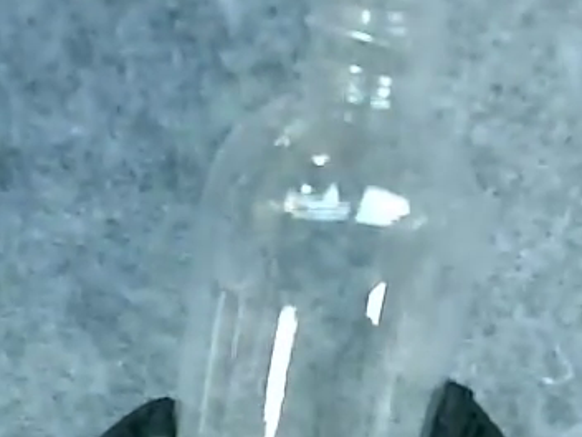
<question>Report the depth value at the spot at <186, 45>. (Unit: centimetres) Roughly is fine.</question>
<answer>12 centimetres.</answer>
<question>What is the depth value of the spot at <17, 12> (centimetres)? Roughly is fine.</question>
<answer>12 centimetres.</answer>
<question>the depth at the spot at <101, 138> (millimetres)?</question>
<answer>127 millimetres.</answer>
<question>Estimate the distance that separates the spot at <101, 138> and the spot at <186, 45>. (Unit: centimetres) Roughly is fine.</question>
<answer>2 centimetres.</answer>
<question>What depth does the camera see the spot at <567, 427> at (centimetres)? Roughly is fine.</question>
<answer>14 centimetres.</answer>
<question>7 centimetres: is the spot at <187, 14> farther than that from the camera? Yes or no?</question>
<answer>Yes.</answer>
